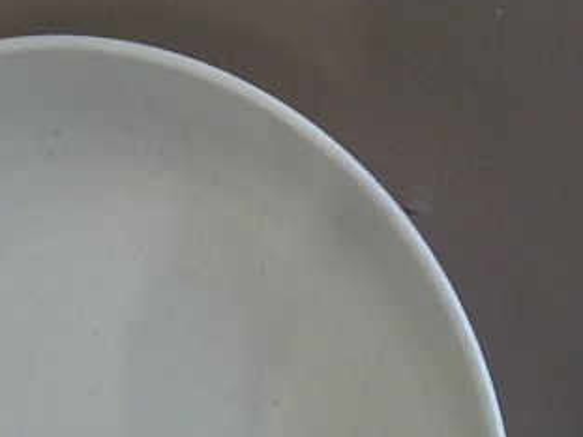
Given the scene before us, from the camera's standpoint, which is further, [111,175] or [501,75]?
[111,175]

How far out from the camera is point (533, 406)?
184mm

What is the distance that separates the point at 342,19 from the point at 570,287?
3.13 inches

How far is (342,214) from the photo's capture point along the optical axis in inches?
7.37

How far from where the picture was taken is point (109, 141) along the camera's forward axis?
20.6 centimetres

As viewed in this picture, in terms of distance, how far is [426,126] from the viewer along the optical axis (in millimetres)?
194

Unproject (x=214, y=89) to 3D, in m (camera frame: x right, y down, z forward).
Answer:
(-0.016, -0.028, 0.191)

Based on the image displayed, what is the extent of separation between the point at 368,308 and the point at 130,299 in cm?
6.0

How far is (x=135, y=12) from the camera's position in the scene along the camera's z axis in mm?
216

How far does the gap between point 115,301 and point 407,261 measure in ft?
0.244

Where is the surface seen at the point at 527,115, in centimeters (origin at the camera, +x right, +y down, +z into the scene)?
(5.2, -2.3, 18.7)

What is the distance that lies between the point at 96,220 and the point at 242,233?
1.50 inches

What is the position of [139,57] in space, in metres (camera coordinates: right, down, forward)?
(-0.033, -0.035, 0.193)

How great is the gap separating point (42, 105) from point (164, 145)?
2.9 centimetres

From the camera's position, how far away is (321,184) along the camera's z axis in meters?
0.188

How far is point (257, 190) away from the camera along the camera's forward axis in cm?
19.6

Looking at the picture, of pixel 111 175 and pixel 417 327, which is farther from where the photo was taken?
pixel 111 175

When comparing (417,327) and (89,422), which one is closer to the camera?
(417,327)

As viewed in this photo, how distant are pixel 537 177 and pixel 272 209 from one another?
0.059 m

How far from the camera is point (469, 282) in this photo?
0.189 meters

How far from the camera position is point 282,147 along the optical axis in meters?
0.190
